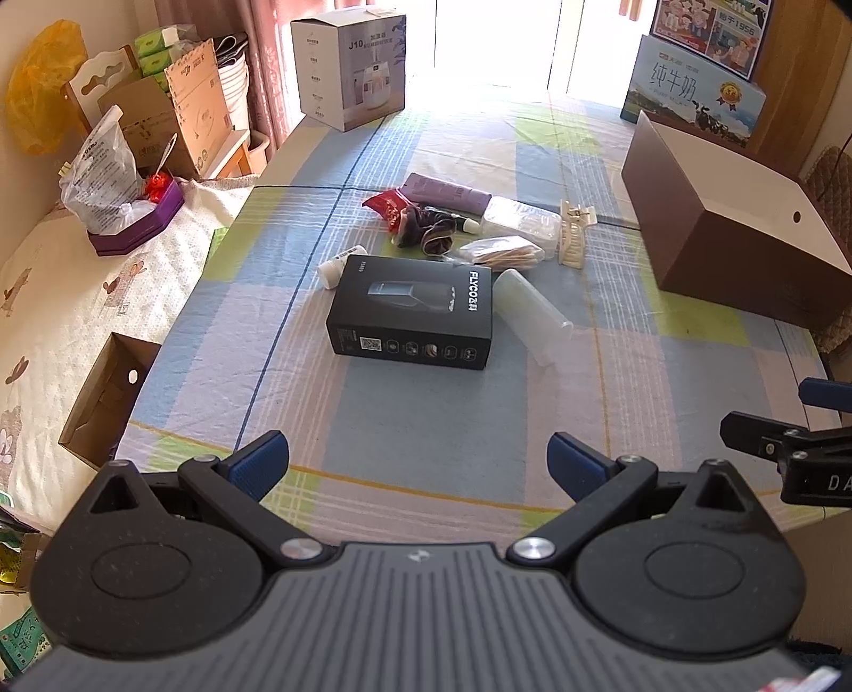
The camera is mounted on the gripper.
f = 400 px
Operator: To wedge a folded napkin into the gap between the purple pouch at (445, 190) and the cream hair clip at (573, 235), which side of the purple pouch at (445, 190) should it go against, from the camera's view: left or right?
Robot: Right.
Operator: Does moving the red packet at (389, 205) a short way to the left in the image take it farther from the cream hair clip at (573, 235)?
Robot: Yes.
